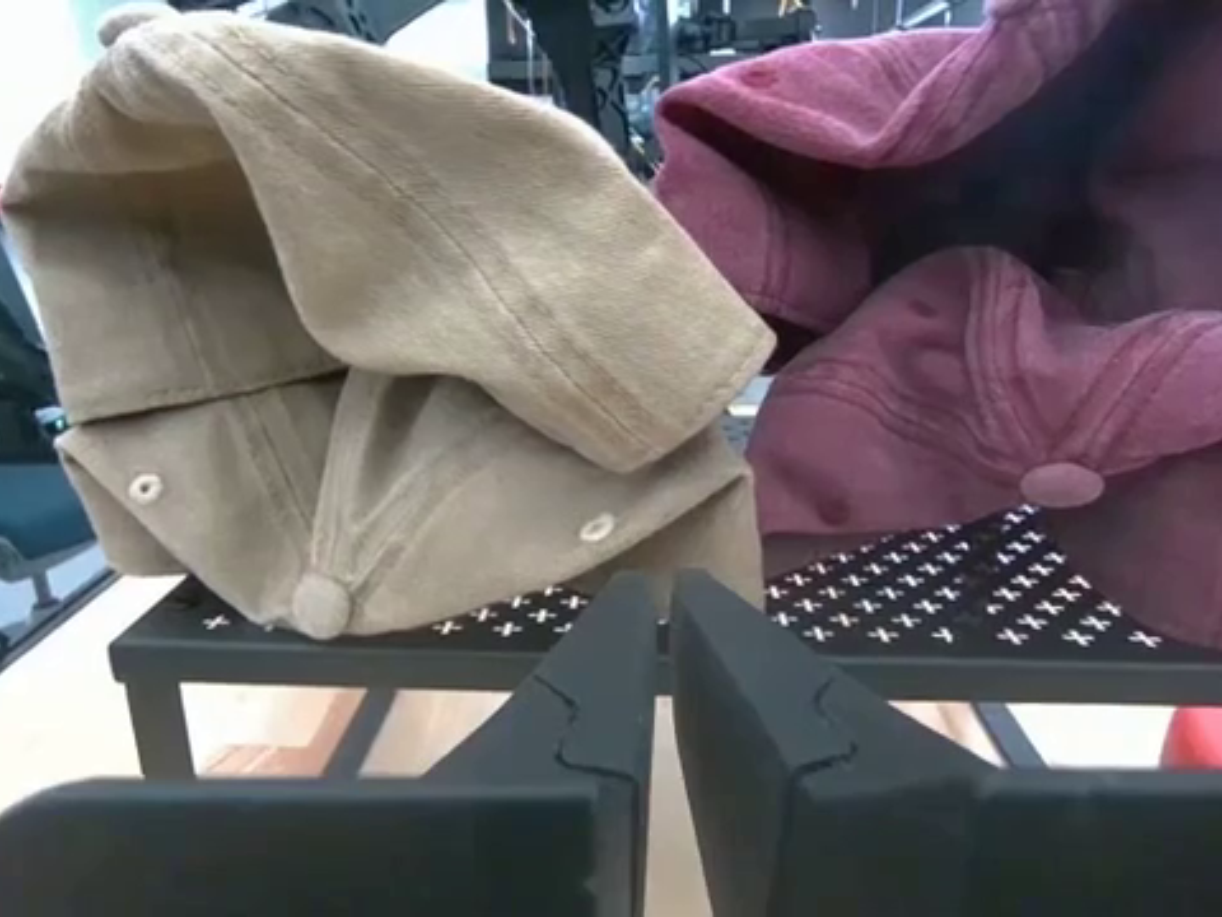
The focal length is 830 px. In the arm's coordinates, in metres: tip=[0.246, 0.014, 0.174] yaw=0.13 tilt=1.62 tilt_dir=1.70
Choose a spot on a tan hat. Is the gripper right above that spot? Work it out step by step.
Tan hat: pixel (408, 347)
Going straight down, the gripper lands: below the image
Offset right in the image ≈ -0.052 m
Offset up in the image ≈ 0.090 m
Image right, in the arm's axes = (cos(yaw), sin(yaw)) = (cos(0.13), sin(0.13)) = (0.992, 0.130)
Image up, in the arm's axes = (-sin(yaw), cos(yaw)) = (-0.130, 0.992)
Move = offset right × image right + offset up × image up = -0.052 × (0.992, 0.130) + 0.090 × (-0.130, 0.992) = (-0.063, 0.083) m
New position = tip + move = (0.246, 0.014) + (-0.063, 0.083) = (0.183, 0.097) m
Distance to move = √((-0.063)² + 0.083²) = 0.104 m
Lined up (within 0.02 m)? 0.104 ≥ 0.02, so no
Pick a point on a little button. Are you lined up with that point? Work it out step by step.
Little button: pixel (1060, 485)
Going straight down, the gripper lands: below the image
Offset right in the image ≈ 0.120 m
Offset up in the image ≈ 0.119 m
Image right, in the arm's axes = (cos(yaw), sin(yaw)) = (cos(0.13), sin(0.13)) = (0.992, 0.130)
Image up, in the arm's axes = (-sin(yaw), cos(yaw)) = (-0.130, 0.992)
Move = offset right × image right + offset up × image up = 0.120 × (0.992, 0.130) + 0.119 × (-0.130, 0.992) = (0.104, 0.134) m
New position = tip + move = (0.246, 0.014) + (0.104, 0.134) = (0.350, 0.148) m
Distance to move = √(0.104² + 0.134²) = 0.170 m
Lined up (within 0.02 m)? 0.170 ≥ 0.02, so no
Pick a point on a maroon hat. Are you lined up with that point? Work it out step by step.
Maroon hat: pixel (1055, 212)
Going straight down, the gripper lands: below the image
Offset right in the image ≈ 0.138 m
Offset up in the image ≈ 0.176 m
Image right, in the arm's axes = (cos(yaw), sin(yaw)) = (cos(0.13), sin(0.13)) = (0.992, 0.130)
Image up, in the arm's axes = (-sin(yaw), cos(yaw)) = (-0.130, 0.992)
Move = offset right × image right + offset up × image up = 0.138 × (0.992, 0.130) + 0.176 × (-0.130, 0.992) = (0.114, 0.193) m
New position = tip + move = (0.246, 0.014) + (0.114, 0.193) = (0.360, 0.207) m
Distance to move = √(0.114² + 0.193²) = 0.224 m
Lined up (within 0.02 m)? 0.224 ≥ 0.02, so no
